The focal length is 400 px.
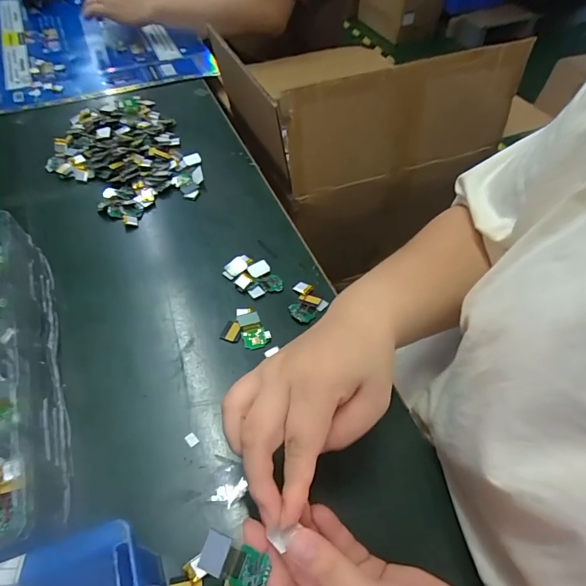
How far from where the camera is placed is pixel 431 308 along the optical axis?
31.0 cm

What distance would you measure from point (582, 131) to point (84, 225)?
0.47 meters

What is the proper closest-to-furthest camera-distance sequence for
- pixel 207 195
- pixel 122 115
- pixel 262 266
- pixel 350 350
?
1. pixel 350 350
2. pixel 262 266
3. pixel 207 195
4. pixel 122 115

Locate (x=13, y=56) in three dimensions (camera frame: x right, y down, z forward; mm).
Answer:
(-528, -442, 732)

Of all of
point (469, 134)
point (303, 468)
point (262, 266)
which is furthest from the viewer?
point (469, 134)

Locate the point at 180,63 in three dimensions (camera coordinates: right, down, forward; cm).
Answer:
(-21.0, -41.1, 74.2)

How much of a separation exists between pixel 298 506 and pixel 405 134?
22.07 inches

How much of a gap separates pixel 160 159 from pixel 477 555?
542mm

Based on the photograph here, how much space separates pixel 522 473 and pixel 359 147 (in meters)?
0.49

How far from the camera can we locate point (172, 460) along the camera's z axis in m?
0.29

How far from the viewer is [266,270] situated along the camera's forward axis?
0.43 m

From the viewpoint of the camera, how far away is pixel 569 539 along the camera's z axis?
0.609 feet

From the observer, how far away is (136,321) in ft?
1.23

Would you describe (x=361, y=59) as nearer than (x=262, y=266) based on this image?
No

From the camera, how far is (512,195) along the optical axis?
343 millimetres

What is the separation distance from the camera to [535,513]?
20.2 cm

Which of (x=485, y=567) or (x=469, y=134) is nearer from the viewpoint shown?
(x=485, y=567)

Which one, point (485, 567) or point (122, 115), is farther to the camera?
point (122, 115)

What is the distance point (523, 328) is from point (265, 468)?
16.2 centimetres

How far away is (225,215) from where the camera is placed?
1.583ft

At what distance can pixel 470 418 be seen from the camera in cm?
25.5

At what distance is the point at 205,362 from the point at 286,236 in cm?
18.7

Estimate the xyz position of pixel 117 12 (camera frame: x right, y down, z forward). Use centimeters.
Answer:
(-32.8, -51.4, 75.0)
